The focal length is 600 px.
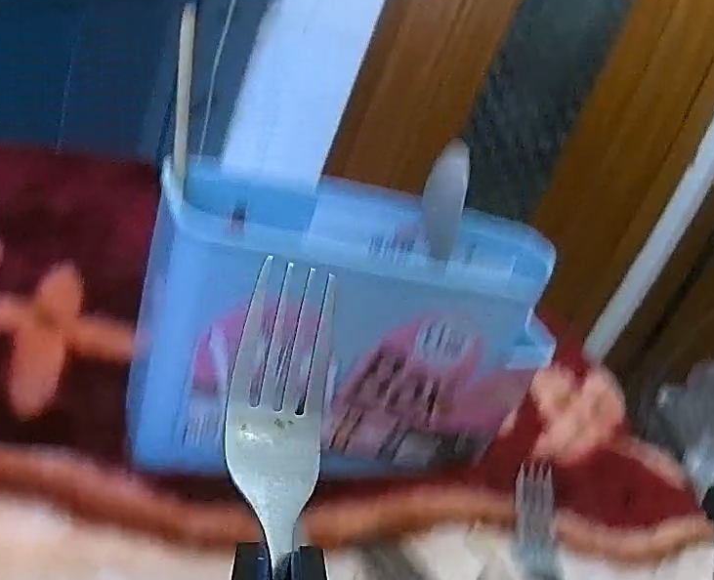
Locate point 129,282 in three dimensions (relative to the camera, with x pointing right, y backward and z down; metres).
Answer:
(-0.128, -0.327, -0.007)

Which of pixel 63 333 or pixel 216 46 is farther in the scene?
pixel 216 46

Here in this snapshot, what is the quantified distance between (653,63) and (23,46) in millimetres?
1359

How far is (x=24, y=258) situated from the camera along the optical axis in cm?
30.9

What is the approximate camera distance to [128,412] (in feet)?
0.81

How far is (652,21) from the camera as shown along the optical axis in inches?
50.15

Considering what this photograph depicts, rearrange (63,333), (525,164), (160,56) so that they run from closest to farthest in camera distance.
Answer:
(63,333), (160,56), (525,164)

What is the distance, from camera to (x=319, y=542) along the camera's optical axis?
22.3cm

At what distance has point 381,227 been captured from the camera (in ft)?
0.90

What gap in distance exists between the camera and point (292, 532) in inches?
4.57

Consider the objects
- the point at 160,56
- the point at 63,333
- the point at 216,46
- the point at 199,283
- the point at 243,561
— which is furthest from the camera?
the point at 216,46

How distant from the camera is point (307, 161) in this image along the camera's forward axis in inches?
65.64

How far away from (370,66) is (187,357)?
1.40m

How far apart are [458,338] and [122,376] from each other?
15.2cm

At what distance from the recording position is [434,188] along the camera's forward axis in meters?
0.26

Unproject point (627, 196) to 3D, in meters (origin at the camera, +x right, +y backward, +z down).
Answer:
(0.708, -1.468, -0.267)

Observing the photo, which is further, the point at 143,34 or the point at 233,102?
the point at 233,102

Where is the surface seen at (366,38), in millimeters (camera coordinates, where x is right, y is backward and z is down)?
(40, -1496, -665)

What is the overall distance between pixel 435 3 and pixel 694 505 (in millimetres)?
1284

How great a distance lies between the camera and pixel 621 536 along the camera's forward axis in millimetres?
301

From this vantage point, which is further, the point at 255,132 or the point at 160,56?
the point at 255,132

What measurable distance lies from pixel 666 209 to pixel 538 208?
0.36m

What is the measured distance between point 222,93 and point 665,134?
1138 millimetres
